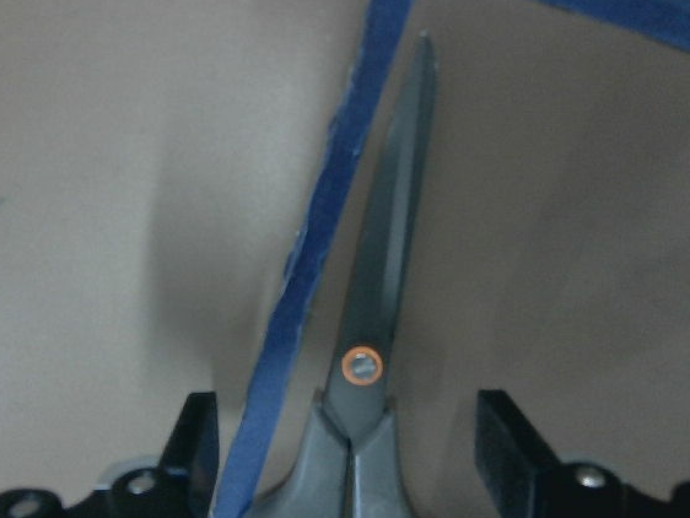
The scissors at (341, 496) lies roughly 1.0 cm from the fingertips.
